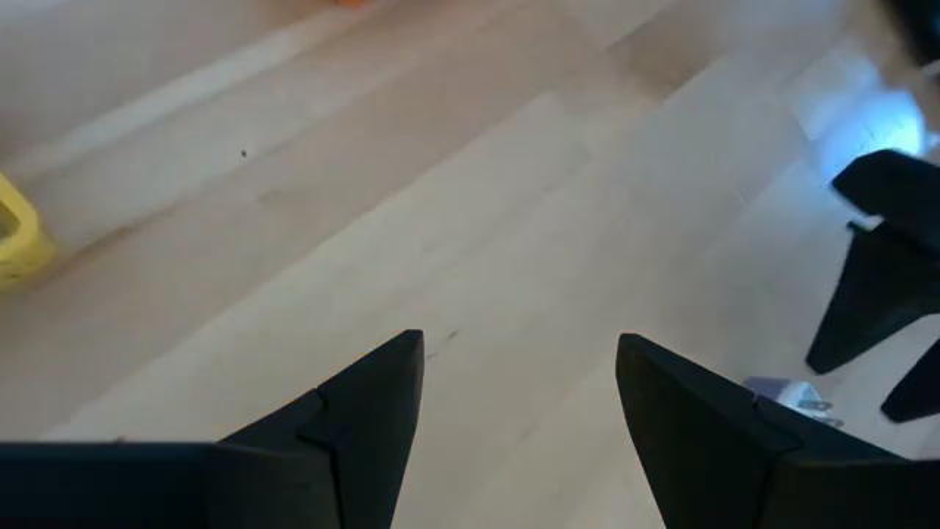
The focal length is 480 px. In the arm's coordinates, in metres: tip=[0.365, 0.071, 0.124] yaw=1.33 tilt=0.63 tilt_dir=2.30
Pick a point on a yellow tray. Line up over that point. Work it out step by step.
Yellow tray: pixel (27, 250)
Going straight down, the gripper lands at: (393, 350)
Gap right in the image ≈ -0.129 m
Gap up in the image ≈ 0.032 m
Image right, in the arm's axes = (cos(yaw), sin(yaw)) = (cos(1.33), sin(1.33)) = (0.238, 0.971)
Image up, in the arm's axes = (-sin(yaw), cos(yaw)) = (-0.971, 0.238)
Move = gap right * image right + gap up * image up = -0.129 * (0.238, 0.971) + 0.032 * (-0.971, 0.238) = (-0.062, -0.118) m
Target = tip + move = (0.365, 0.071) + (-0.062, -0.118) = (0.303, -0.047) m
Distance to move = sqrt((-0.062)^2 + (-0.118)^2) = 0.133 m
Lined up to begin with (within 0.02 m)? 0.133 >= 0.02, so no
